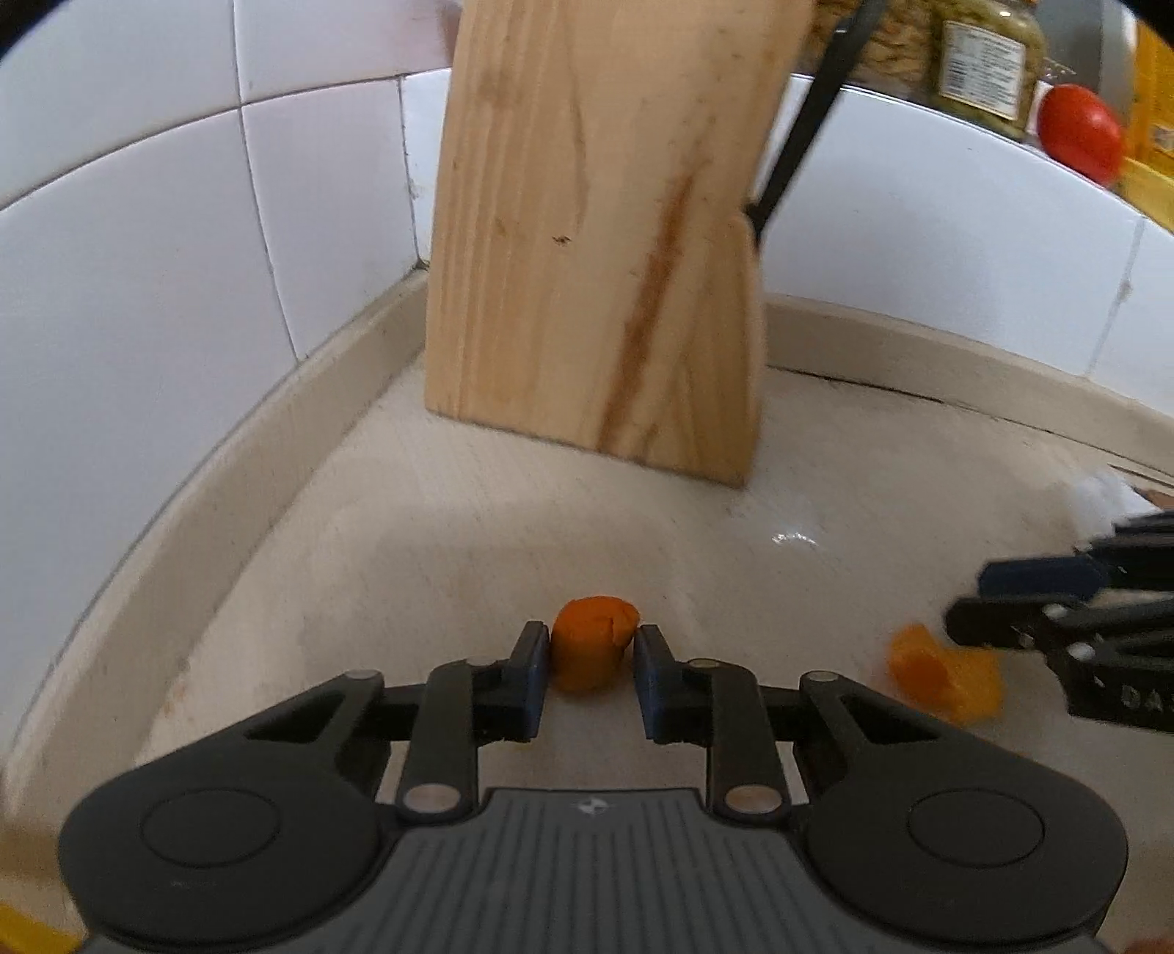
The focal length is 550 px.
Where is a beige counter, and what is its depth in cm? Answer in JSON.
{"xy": [439, 557], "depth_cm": 19.5}
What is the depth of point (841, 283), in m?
0.26
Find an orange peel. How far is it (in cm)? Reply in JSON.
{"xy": [946, 674], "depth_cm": 13.6}
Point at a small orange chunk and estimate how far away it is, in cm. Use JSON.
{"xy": [593, 649], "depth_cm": 14.2}
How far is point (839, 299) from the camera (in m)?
0.27
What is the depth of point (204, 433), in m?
0.17
